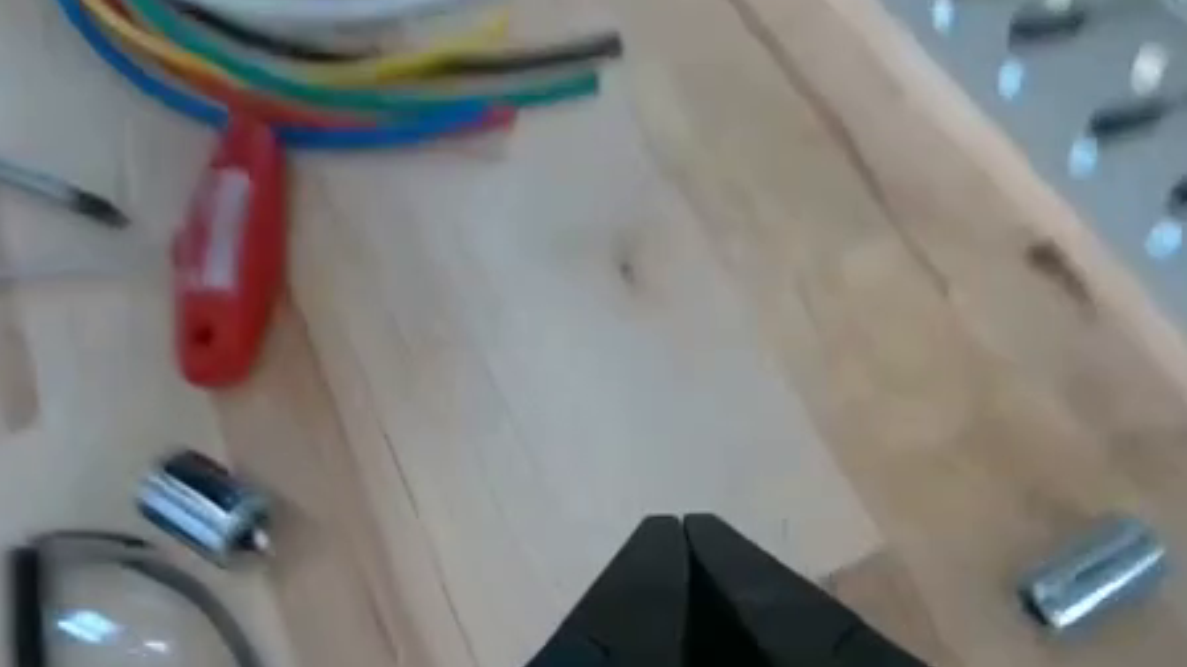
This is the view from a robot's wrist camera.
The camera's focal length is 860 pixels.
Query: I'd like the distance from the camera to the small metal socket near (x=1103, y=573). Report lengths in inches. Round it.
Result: The distance from the camera to the small metal socket near (x=1103, y=573) is 7 inches.
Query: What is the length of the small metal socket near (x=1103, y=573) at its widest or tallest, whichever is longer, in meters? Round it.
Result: In real life, the small metal socket near (x=1103, y=573) is about 0.03 meters long.
